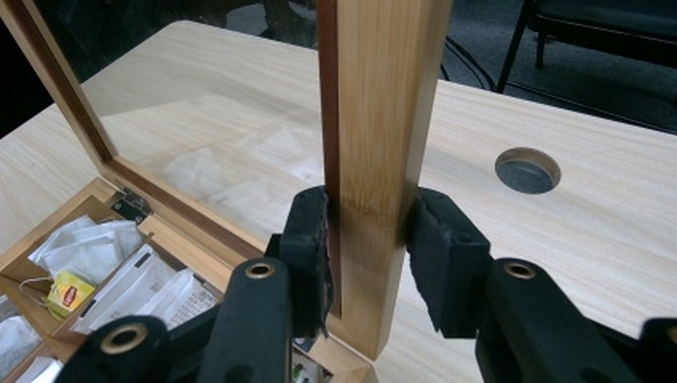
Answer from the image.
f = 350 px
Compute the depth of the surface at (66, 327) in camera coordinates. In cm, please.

around 18.3 centimeters

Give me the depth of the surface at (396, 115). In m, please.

around 0.071 meters

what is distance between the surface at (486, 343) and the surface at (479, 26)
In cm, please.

around 169.8 centimeters

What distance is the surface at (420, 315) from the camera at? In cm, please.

around 23.1 centimeters

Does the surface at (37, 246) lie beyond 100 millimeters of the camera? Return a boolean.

true

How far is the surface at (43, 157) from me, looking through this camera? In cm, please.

around 39.0 centimeters

